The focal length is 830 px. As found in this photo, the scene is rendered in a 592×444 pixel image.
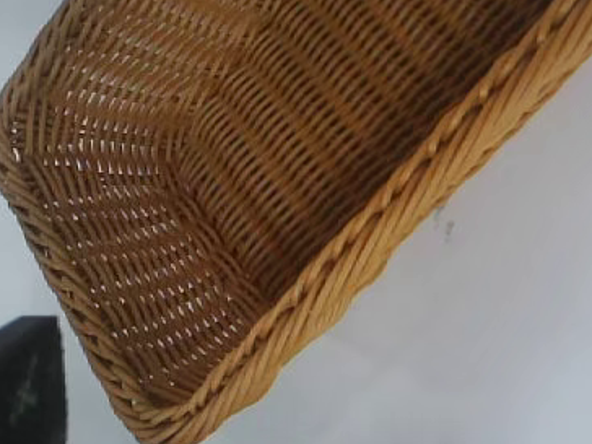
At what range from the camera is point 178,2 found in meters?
0.359

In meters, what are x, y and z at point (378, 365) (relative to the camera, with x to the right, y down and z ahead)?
(0.034, 0.059, 0.351)

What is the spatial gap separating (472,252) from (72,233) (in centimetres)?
16.3

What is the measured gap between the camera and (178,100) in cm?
39.8

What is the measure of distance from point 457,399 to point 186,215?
0.151m

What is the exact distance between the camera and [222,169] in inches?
15.59

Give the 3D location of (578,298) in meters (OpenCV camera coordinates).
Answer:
(0.104, 0.028, 0.303)

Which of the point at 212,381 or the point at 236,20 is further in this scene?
the point at 236,20

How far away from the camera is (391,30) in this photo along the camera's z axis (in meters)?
0.347

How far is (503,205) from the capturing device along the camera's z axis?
0.322 metres

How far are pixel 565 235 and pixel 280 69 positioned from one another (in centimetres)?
15.0

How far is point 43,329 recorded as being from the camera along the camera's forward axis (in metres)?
0.117

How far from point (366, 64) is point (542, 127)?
3.23 inches

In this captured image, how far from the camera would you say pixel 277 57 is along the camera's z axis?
0.381 meters

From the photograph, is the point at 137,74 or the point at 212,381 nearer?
the point at 212,381

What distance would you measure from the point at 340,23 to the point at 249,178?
8.2 cm

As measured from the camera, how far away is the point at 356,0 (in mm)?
358

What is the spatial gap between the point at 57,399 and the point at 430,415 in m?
0.235

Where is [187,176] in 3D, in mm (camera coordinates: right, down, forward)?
(-52, -22, 407)

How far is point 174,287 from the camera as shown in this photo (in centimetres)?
36.3

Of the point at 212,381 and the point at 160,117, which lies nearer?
the point at 212,381
